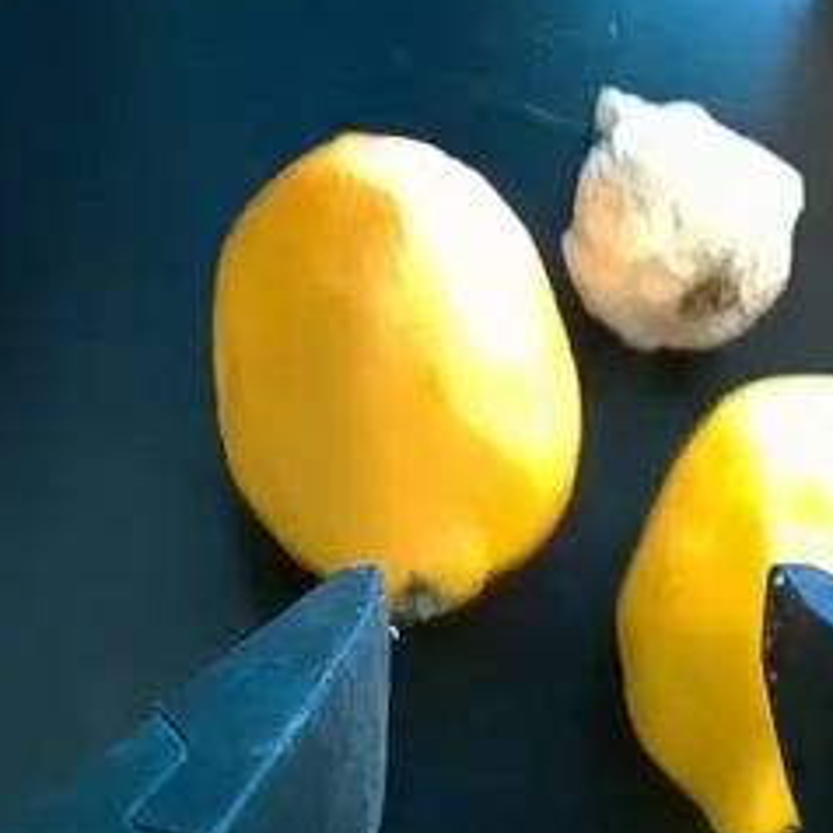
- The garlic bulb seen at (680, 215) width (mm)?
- 38 mm
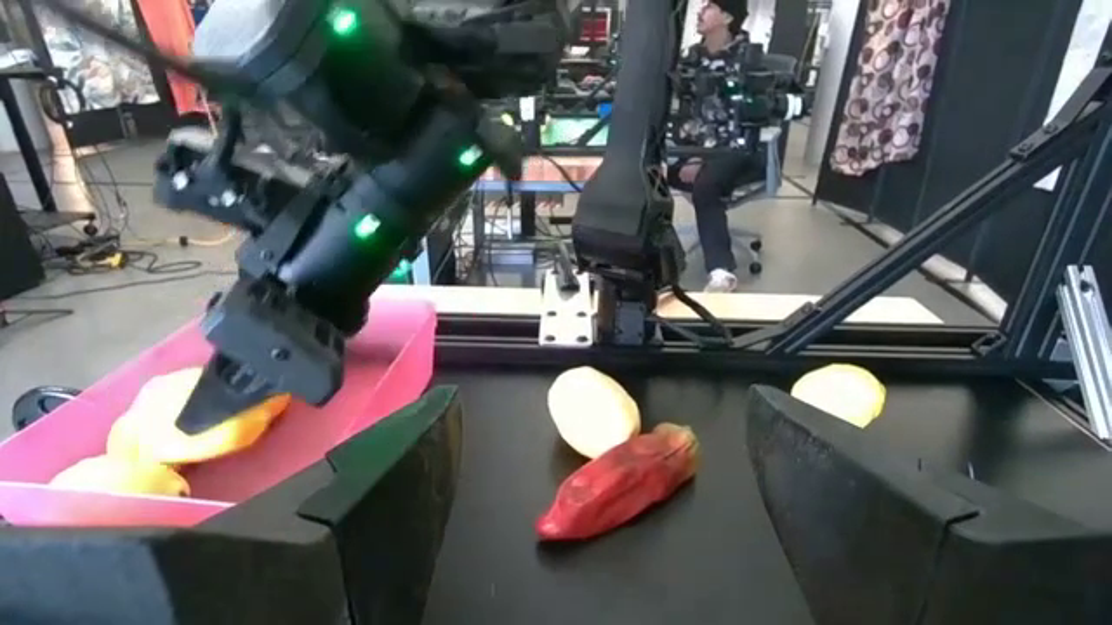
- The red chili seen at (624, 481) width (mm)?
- 43 mm
